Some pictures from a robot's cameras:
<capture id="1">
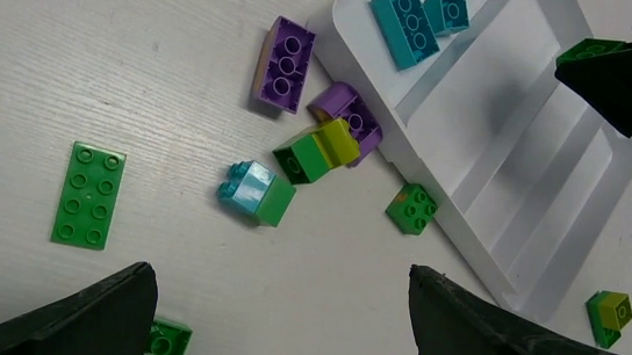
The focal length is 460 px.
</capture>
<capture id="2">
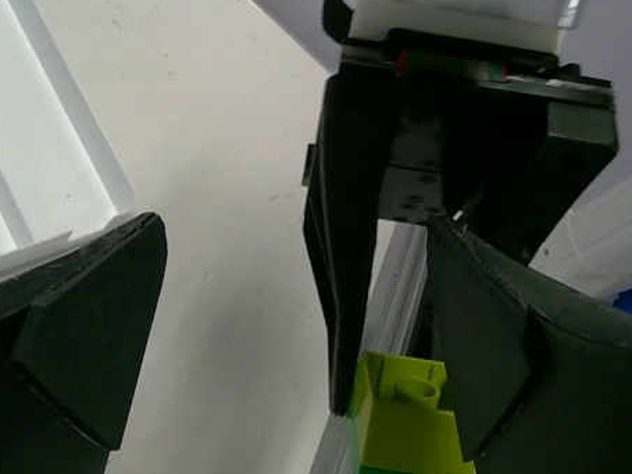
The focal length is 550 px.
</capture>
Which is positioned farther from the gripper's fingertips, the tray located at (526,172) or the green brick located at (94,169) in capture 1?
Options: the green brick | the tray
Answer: the tray
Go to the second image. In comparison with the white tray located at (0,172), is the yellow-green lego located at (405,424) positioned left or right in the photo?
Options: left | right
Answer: right
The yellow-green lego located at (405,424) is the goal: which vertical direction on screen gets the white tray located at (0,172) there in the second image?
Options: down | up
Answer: down
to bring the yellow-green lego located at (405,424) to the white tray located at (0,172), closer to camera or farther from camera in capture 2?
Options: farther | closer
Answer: farther
